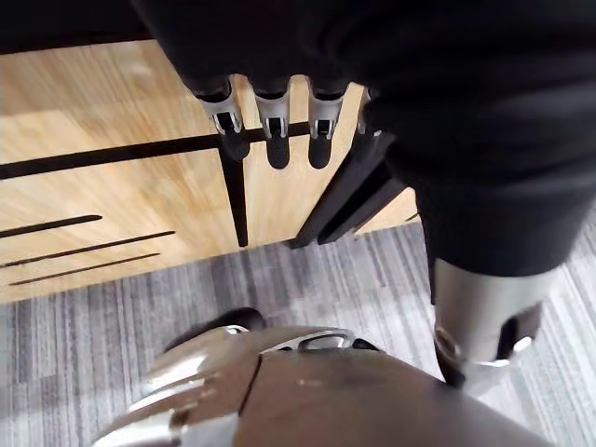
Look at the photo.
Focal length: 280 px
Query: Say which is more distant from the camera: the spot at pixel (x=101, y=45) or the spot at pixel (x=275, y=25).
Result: the spot at pixel (x=101, y=45)
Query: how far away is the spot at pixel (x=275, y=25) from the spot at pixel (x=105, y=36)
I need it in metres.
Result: 0.102 m
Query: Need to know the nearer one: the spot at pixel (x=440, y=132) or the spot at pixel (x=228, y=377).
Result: the spot at pixel (x=440, y=132)
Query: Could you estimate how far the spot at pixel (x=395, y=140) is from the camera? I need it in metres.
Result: 0.058 m
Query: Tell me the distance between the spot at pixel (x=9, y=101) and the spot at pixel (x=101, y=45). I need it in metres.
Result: 0.055 m
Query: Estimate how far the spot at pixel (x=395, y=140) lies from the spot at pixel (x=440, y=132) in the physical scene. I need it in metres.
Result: 0.011 m
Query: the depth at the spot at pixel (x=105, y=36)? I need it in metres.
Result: 0.117 m
